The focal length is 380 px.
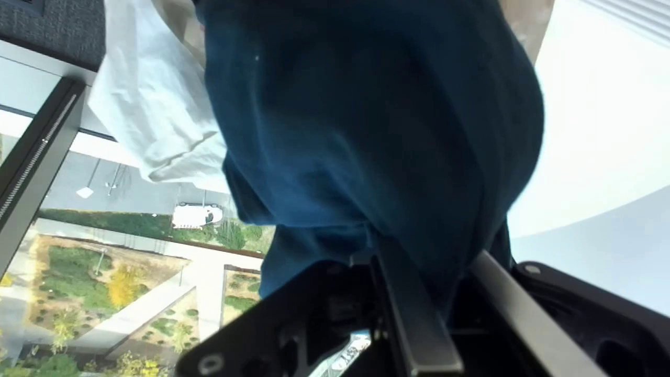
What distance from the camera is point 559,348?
0.259 feet

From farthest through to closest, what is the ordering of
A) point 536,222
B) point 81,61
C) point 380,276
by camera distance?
1. point 81,61
2. point 536,222
3. point 380,276

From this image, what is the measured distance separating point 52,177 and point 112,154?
11.77 inches

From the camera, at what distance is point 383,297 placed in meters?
0.101

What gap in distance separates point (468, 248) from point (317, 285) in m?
0.046

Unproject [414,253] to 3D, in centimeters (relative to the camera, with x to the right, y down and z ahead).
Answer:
(2.3, 1.9, 11.5)

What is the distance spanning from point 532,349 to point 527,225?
710 mm

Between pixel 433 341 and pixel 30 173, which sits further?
pixel 30 173

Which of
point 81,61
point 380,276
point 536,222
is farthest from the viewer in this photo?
point 81,61

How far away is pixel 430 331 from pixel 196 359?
5.0 cm

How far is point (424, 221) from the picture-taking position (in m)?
0.112

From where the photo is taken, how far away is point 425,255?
113 mm

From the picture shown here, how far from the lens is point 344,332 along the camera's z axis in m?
0.119

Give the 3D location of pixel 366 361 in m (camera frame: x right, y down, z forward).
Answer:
(0.006, 0.038, 0.086)

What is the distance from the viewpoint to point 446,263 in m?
0.112

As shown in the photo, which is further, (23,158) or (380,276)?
(23,158)

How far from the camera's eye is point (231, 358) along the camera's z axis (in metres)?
0.081

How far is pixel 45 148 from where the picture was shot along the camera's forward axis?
0.905 m

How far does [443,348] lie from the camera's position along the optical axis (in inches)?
3.06

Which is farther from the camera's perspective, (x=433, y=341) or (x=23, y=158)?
(x=23, y=158)

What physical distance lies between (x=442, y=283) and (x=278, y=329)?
50 mm

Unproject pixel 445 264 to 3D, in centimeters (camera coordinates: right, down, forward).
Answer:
(3.2, 2.2, 11.2)

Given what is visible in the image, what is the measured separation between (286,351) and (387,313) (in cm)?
2.6
